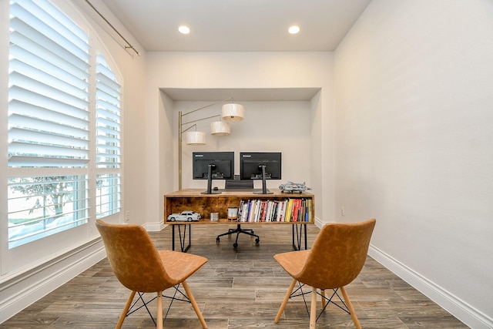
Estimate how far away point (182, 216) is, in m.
2.518
